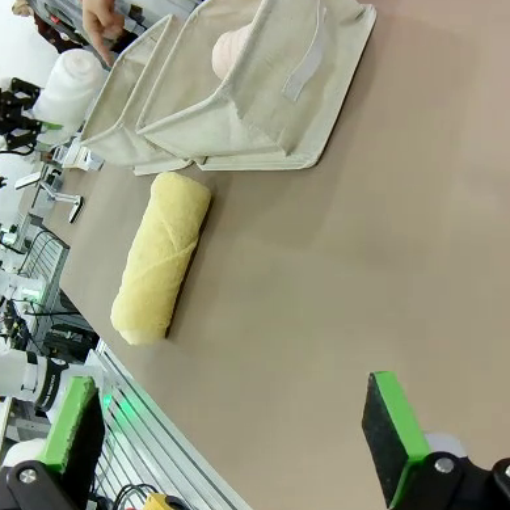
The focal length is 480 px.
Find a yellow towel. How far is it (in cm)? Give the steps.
Pixel: (165, 241)
Opposite edges: (130, 344), (186, 177)
Span in pixels = sqrt((186 - 130)^2 + (344 - 177)^2) = 176 px
Physical span ≈ 22.3 cm
Distance = focal length * physical span / span in pixels = 480 * 22.3 / 176 = 60.8 cm
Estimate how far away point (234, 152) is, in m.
0.52
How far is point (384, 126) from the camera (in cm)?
41.5
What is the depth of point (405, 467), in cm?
10.3
